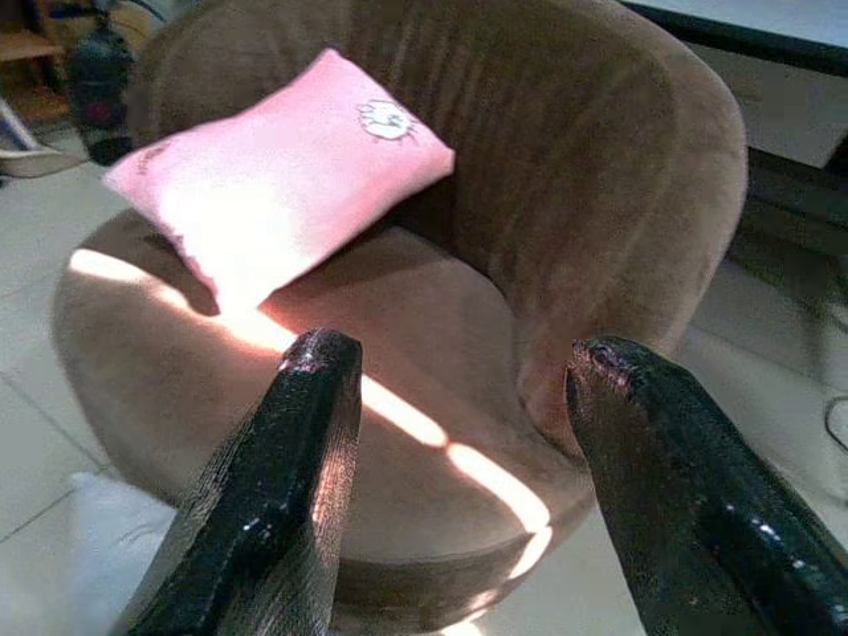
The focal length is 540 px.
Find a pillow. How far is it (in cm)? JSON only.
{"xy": [257, 192], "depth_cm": 62.5}
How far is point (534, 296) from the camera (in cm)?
62.9
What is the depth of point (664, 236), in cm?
49.1
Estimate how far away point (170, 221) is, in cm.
61.2
